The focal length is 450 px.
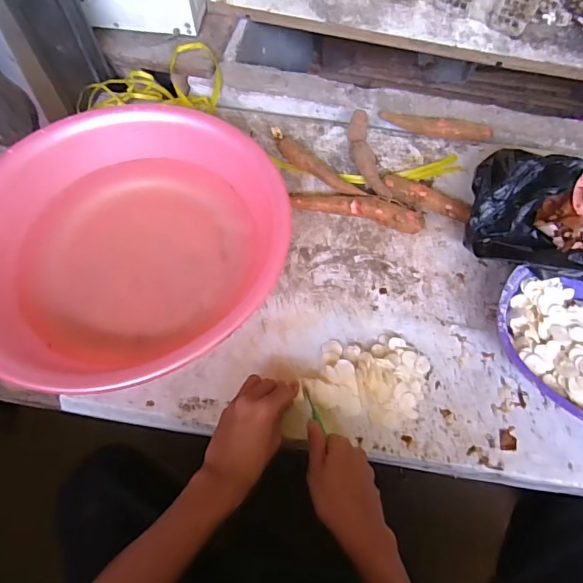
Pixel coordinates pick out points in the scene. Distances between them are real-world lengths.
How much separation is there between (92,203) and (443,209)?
54.5 centimetres

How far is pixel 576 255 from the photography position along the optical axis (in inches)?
23.08

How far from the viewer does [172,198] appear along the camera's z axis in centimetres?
72.4

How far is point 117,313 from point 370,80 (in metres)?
1.423

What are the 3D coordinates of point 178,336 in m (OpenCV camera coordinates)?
(-0.151, 0.059, 0.632)

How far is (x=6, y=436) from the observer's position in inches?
48.03

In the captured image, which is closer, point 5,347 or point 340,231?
point 5,347

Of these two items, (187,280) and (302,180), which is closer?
(187,280)

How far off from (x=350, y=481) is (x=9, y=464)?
3.526 feet

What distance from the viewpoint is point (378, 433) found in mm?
581

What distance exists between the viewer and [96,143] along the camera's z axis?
681 millimetres

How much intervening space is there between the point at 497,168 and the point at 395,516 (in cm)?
84.2

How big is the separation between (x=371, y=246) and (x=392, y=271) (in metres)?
0.052

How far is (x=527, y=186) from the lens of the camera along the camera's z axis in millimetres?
592

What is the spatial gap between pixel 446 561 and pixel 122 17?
1294 millimetres

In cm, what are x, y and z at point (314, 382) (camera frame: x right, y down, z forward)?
(3.2, 11.5, 58.8)

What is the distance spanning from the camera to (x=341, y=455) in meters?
0.512

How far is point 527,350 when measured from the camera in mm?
572

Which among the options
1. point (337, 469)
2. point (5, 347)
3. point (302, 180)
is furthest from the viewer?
point (302, 180)

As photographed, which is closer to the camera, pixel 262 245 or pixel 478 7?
pixel 262 245

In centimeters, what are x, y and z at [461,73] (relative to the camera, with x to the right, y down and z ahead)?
(62.8, -80.2, 158.4)

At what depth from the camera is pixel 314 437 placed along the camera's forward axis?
0.537 m

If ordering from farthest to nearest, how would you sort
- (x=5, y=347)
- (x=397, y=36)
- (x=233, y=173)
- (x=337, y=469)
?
(x=397, y=36), (x=233, y=173), (x=5, y=347), (x=337, y=469)
